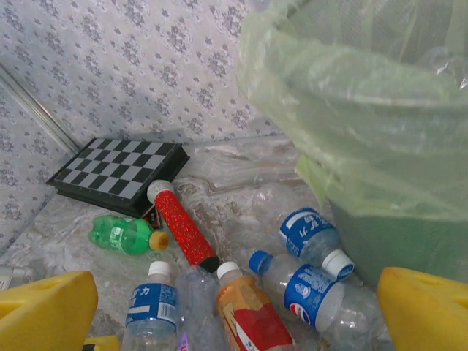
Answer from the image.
Could a small rightward step, from the camera's view, help line the gripper up with the blue-labelled bottle near (311, 238)? Answer in JSON.
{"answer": "yes"}
Tap the blue-labelled bottle near (311, 238) on its side nearest the white-capped bottle near (151, 316). Does it scoot right or left as the camera sees it? Answer in JSON.
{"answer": "right"}
Using top-left origin pixel coordinates, which of the white-capped bottle near (151, 316) or the blue-labelled bottle near (311, 238) has the maximum vertical coordinate? Answer in JSON.
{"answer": "the white-capped bottle"}
From the camera's point of view, which way should the gripper move to reach the white-capped bottle near (151, 316), right or left? Answer in JSON.
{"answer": "left"}
